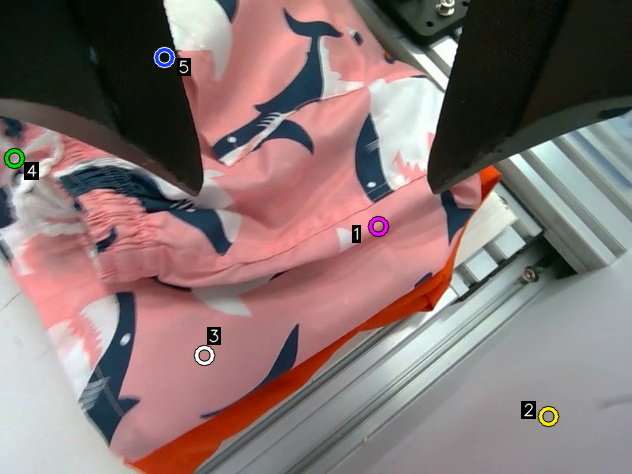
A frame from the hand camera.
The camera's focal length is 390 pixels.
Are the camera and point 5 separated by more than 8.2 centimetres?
yes
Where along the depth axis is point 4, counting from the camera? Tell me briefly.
It's about 17.2 centimetres away.
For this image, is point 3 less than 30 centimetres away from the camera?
yes
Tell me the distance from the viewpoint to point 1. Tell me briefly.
Depth: 19.1 centimetres.
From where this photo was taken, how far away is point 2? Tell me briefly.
The depth is 15.3 centimetres.
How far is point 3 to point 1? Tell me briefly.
It comes to 10.0 centimetres.
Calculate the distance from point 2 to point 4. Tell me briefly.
Somewhere around 25.5 centimetres.
